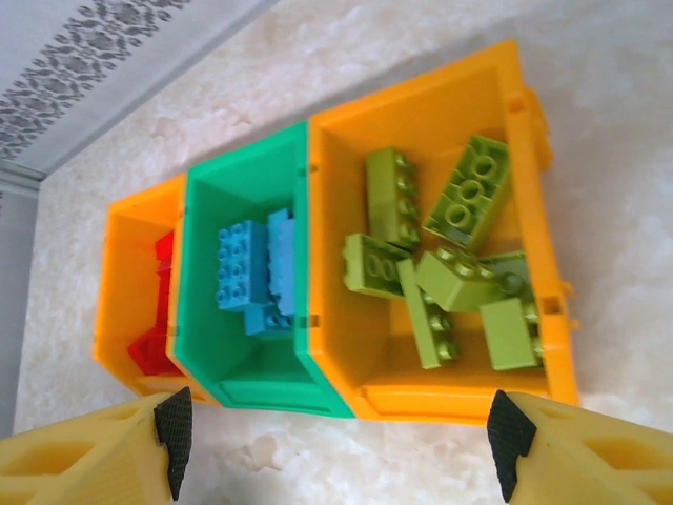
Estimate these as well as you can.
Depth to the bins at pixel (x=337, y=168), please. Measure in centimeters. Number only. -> 24.9
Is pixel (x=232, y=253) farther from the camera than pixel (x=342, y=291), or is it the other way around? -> pixel (x=232, y=253)
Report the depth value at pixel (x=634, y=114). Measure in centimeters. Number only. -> 22.2
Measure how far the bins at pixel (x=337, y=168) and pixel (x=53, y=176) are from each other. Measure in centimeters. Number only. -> 65.9
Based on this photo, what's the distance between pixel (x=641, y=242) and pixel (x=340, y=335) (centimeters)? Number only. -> 16.4
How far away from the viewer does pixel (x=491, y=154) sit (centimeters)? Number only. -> 24.1
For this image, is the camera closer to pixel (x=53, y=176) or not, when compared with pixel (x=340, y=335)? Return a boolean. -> false
